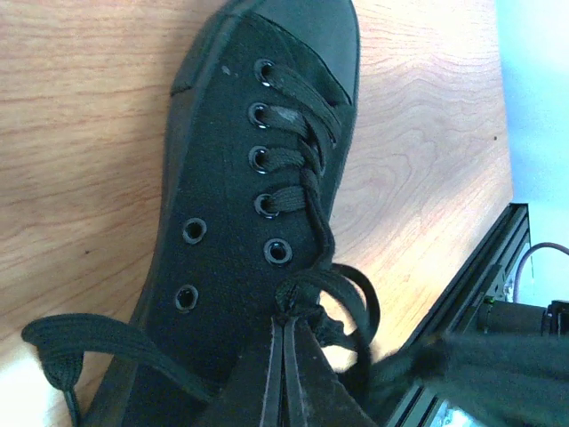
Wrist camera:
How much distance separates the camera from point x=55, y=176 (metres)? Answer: 0.114 m
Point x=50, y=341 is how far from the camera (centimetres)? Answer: 10.7 cm
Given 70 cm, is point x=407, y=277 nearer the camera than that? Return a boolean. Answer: true
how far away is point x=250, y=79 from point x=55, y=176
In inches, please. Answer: 2.9 in
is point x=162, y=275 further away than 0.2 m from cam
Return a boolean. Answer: false
